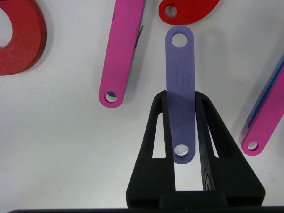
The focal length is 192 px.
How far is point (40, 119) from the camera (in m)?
0.166
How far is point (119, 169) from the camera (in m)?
0.182
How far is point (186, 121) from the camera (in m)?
0.127
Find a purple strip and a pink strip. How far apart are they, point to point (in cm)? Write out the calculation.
Purple strip: at (180, 68), depth ~ 12.0 cm
Pink strip: at (121, 53), depth ~ 14.6 cm
Offset in the image plane ~ 4.6 cm
Depth offset = 14.6 - 12.0 = 2.6 cm
Straight-line distance = sqrt(offset in the image plane**2 + depth offset**2) = sqrt(4.6**2 + 2.6**2) = 5.3 cm
